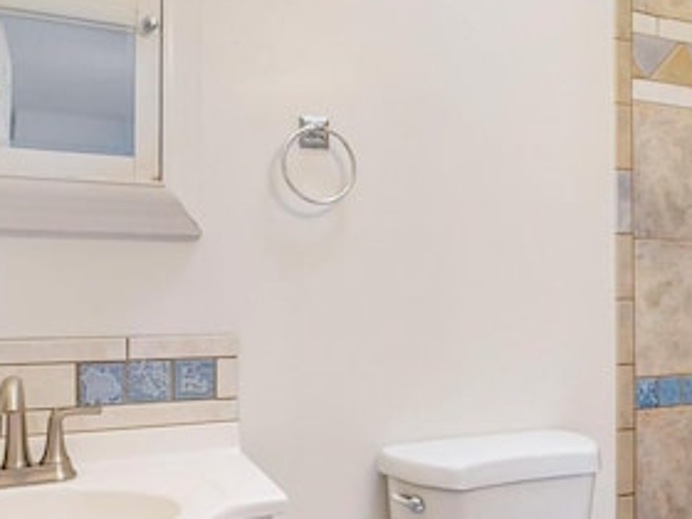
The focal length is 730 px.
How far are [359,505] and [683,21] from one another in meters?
1.40

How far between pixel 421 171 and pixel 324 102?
0.24m

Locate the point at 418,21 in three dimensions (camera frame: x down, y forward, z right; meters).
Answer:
(-0.50, 1.55, 0.16)

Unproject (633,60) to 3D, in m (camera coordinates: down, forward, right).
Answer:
(-0.47, 1.73, 0.69)

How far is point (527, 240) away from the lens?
1.61m

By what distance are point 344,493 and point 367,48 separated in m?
0.89

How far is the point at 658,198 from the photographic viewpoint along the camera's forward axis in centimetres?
173

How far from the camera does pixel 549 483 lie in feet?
4.58

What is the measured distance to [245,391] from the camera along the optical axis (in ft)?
4.52

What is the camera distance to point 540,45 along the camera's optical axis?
1654 mm

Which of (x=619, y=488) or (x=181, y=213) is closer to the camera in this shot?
(x=181, y=213)

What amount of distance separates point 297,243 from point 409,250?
0.78 ft

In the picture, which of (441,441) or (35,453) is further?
(441,441)

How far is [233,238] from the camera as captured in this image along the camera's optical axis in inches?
54.4

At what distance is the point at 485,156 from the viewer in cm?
159

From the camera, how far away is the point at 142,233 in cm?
131

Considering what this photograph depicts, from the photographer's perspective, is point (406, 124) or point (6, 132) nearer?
point (6, 132)

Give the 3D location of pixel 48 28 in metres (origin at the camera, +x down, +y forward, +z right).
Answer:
(-0.38, 1.28, -0.49)

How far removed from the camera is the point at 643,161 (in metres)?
1.72

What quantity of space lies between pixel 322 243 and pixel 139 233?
34cm

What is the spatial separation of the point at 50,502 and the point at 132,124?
2.06 feet
